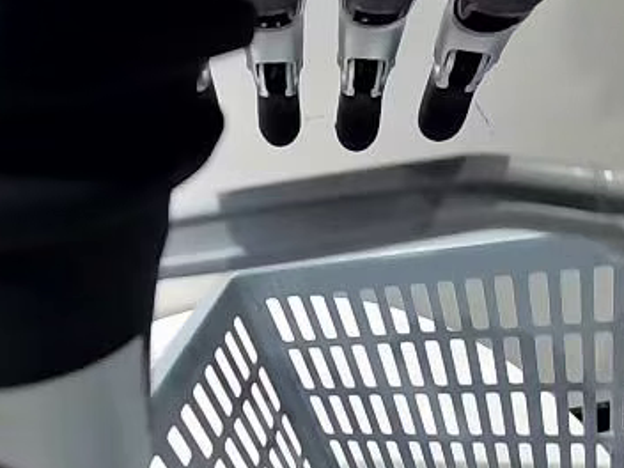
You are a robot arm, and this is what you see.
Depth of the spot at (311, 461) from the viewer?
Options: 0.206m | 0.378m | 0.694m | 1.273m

0.378m

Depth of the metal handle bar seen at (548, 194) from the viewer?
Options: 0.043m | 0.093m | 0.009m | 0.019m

0.093m

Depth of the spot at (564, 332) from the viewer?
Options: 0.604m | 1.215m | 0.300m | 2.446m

0.300m

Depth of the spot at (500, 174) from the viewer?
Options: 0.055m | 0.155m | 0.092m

0.092m

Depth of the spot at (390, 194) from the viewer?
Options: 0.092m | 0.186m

0.092m

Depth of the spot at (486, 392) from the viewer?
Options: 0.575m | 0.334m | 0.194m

0.334m

